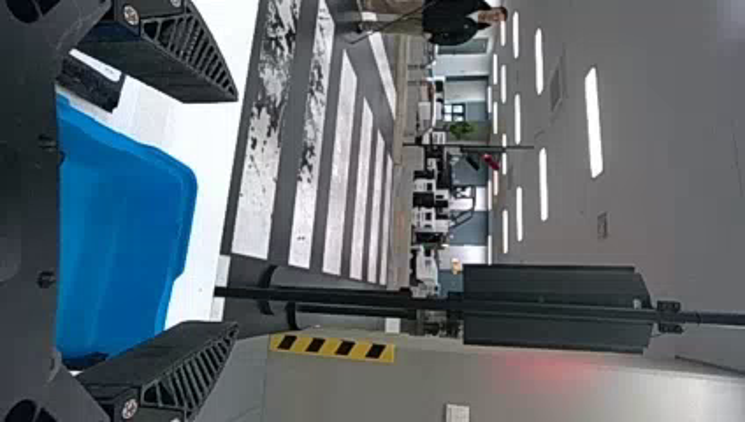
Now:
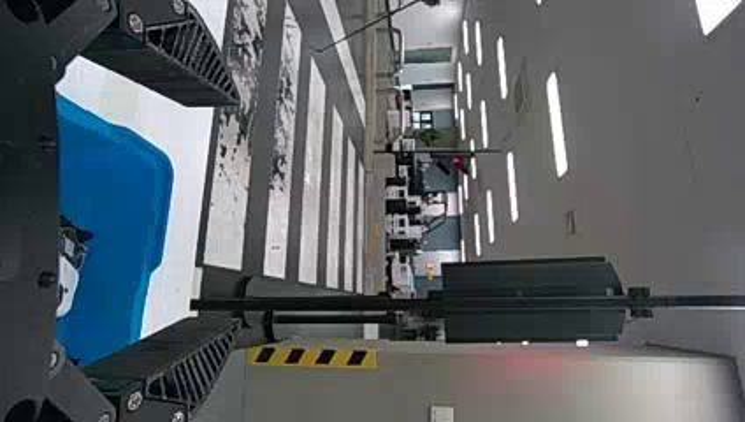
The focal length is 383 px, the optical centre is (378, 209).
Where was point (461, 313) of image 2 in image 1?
[480, 317]
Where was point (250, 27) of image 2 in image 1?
[284, 20]
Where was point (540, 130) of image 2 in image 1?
[575, 128]
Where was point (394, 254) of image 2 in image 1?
[419, 247]
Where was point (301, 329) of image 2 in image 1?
[323, 319]
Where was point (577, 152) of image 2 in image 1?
[612, 153]
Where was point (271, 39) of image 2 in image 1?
[304, 32]
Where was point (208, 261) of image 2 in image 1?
[235, 250]
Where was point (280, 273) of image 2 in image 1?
[304, 263]
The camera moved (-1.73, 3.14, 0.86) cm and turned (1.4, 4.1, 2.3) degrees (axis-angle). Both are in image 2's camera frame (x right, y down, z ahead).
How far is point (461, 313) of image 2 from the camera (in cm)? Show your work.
In image 1: (480, 317)
Lens distortion: small
Corrected for the turn = (480, 317) rotated by (-1.4, -4.1, -2.3) degrees = (456, 322)
Disparity in y = 322 - 313 = 9 px, too small to triangulate
Estimated depth ≈ 157.6 cm
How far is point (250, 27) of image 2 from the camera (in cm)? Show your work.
In image 1: (284, 20)
Lens distortion: small
Corrected for the turn = (284, 20) rotated by (-1.4, -4.1, -2.3) degrees = (248, 32)
Disparity in y = 32 - 27 = 5 px, too small to triangulate
Estimated depth ≈ 246.2 cm
